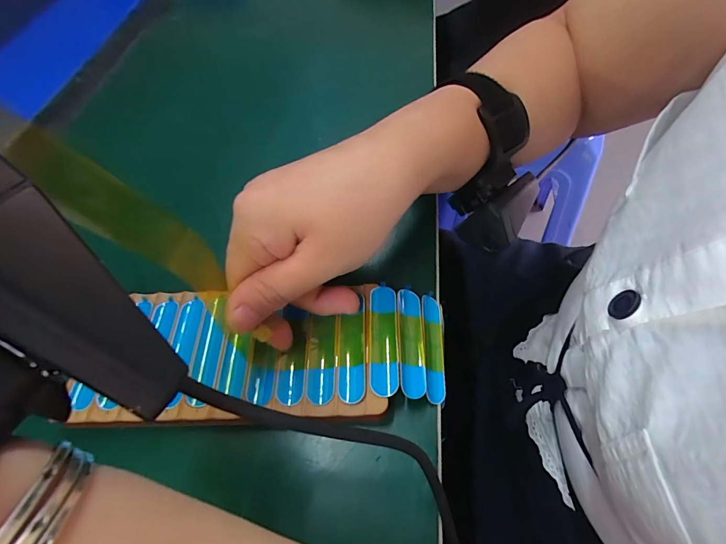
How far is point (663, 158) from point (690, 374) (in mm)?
97

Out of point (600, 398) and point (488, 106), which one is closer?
point (600, 398)

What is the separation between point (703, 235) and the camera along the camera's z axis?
146mm

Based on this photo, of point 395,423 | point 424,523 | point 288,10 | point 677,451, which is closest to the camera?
point 677,451

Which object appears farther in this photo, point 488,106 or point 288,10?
point 288,10

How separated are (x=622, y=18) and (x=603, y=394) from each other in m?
0.198

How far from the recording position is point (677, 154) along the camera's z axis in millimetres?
170

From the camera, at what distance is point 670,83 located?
8.21 inches

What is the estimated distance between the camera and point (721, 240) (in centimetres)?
14.1

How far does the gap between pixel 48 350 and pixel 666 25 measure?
0.916 feet

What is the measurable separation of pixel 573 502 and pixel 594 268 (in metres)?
0.205

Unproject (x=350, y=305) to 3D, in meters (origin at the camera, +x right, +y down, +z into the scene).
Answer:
(-0.007, 0.018, 0.206)

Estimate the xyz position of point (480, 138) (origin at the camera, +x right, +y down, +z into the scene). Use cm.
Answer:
(6.4, -7.3, 20.9)

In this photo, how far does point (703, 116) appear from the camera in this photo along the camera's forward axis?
16.0cm

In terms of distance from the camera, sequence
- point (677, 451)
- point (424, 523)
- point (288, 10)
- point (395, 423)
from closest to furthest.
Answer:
point (677, 451) → point (424, 523) → point (395, 423) → point (288, 10)

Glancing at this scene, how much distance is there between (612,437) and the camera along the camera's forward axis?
0.172 metres

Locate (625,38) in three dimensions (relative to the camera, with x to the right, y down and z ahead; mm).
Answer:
(142, -127, 207)

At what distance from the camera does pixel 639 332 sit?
0.548 ft

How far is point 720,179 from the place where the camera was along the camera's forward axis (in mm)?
158

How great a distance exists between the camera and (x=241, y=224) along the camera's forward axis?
169mm

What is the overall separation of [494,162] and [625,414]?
144 mm

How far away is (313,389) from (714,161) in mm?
205

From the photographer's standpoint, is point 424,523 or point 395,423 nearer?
point 424,523
